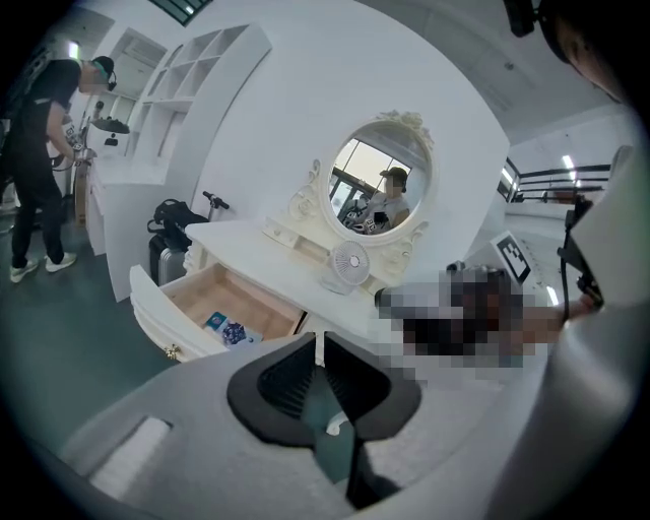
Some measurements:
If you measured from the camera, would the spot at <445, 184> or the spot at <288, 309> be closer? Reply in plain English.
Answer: Of the spot at <445, 184> and the spot at <288, 309>, the lower depth value goes to the spot at <288, 309>.
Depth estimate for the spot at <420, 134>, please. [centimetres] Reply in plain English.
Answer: The image puts the spot at <420, 134> at a depth of 53.4 cm.
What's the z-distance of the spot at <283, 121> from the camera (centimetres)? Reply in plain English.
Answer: The image puts the spot at <283, 121> at a depth of 64.8 cm.
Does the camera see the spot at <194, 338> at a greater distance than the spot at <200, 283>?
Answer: No.
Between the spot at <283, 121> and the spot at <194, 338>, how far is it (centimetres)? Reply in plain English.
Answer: The direct distance between the spot at <194, 338> and the spot at <283, 121> works out to 98.4 cm.
